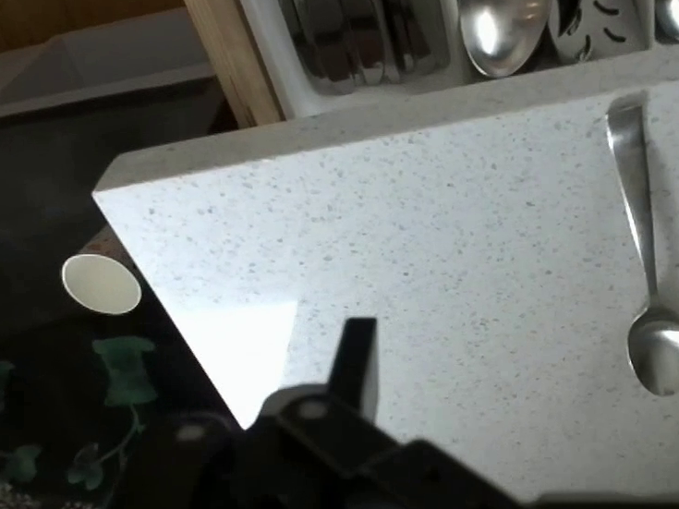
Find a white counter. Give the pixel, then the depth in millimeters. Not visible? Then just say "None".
433,237, 377 millimeters
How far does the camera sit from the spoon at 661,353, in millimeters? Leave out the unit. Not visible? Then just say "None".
399
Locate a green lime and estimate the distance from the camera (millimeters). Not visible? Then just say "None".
None
